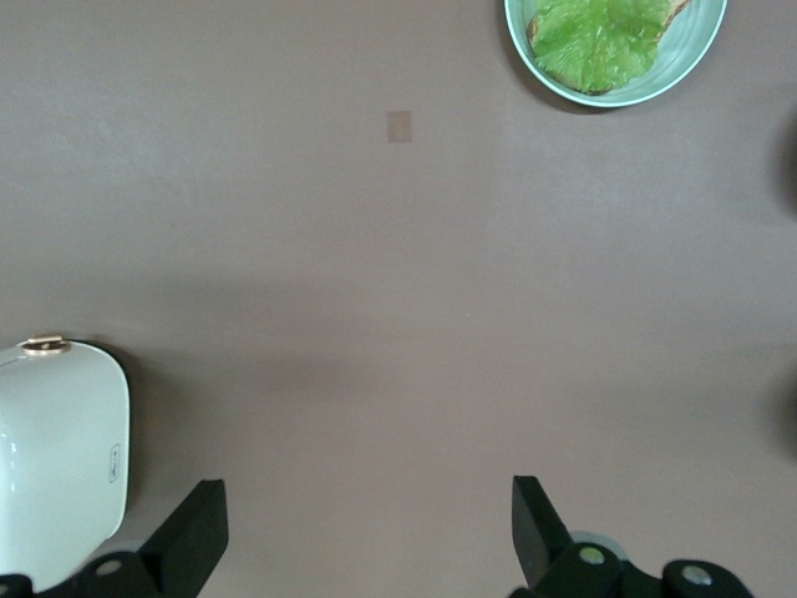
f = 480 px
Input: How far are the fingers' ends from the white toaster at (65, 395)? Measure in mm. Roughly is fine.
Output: Close to 395 millimeters.
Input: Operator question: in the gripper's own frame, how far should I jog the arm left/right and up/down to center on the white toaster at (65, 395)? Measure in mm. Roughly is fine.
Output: It's 293 millimeters left and 43 millimeters down in the gripper's frame.
